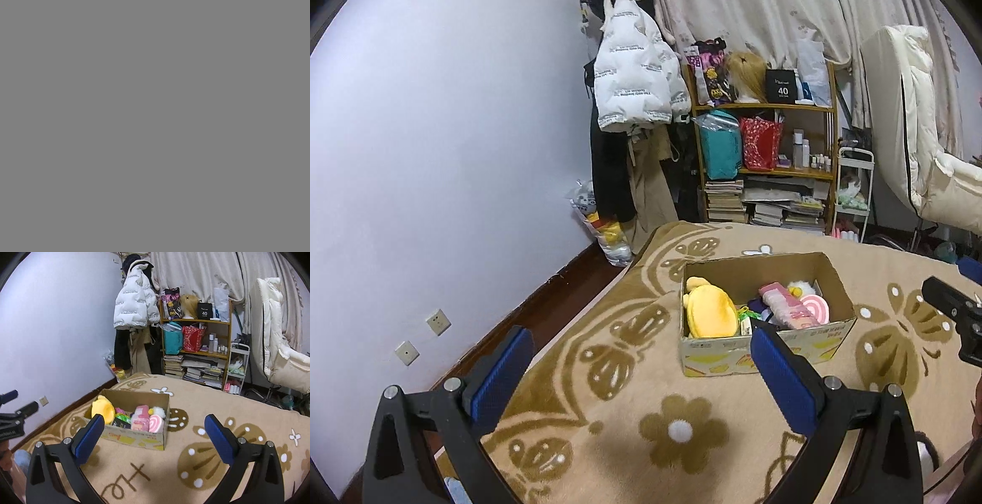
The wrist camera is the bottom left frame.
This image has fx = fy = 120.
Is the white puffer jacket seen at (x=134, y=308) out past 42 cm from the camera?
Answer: yep
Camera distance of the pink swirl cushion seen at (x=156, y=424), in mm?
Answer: 319 mm
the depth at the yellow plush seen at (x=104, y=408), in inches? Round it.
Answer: 13 in
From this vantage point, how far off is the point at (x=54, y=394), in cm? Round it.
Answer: 88 cm
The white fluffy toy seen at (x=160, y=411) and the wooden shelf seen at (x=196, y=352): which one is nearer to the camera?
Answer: the white fluffy toy
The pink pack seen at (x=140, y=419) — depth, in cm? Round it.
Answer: 32 cm
